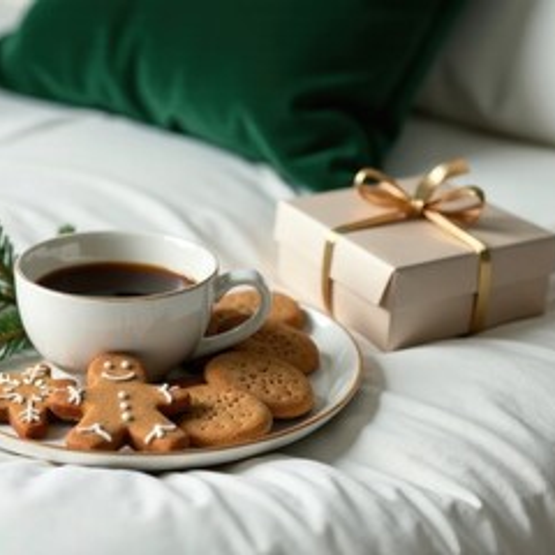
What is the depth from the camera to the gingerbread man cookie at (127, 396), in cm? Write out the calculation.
Edges: (65, 439), (189, 439)
Physical size parallel to the image plane ≈ 6.7 cm
Size in the image = 189 - 65 = 124 px
Focal length ≈ 1270 px
Distance = focal length * physical size / size in the image = 1270 * 6.7 / 124 = 68.6 cm
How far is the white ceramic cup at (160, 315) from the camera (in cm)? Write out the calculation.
Edges: (15, 296), (271, 302)
Physical size parallel to the image plane ≈ 14.9 cm
Size in the image = sqrt((271 - 15)^2 + (302 - 296)^2) = 256 px
Distance = focal length * physical size / size in the image = 1270 * 14.9 / 256 = 73.9 cm
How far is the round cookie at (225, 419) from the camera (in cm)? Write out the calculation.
Edges: (177, 421), (273, 421)
Physical size parallel to the image plane ≈ 5.2 cm
Size in the image = 273 - 177 = 96 px
Distance = focal length * physical size / size in the image = 1270 * 5.2 / 96 = 68.8 cm
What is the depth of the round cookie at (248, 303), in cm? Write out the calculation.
Edges: (212, 317), (304, 314)
Physical size parallel to the image plane ≈ 6.0 cm
Size in the image = sqrt((304 - 212)^2 + (317 - 314)^2) = 92 px
Distance = focal length * physical size / size in the image = 1270 * 6.0 / 92 = 82.8 cm
